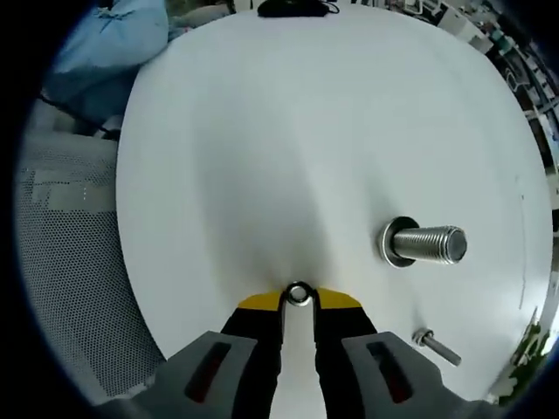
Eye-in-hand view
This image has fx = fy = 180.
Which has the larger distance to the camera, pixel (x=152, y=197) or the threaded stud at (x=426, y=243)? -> pixel (x=152, y=197)
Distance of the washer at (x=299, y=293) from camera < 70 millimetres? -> no
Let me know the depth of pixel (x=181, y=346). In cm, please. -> 11.4
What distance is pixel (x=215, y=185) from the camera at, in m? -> 0.133
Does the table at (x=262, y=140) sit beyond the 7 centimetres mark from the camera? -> yes
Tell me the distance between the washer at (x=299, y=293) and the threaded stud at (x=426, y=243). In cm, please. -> 9.0
